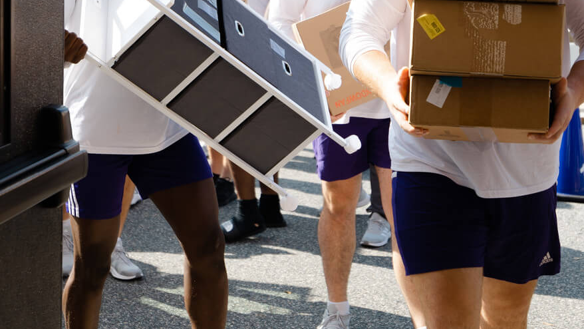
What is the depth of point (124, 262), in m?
5.531
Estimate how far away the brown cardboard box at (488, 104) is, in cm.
289.5
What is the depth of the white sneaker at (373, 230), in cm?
634.0
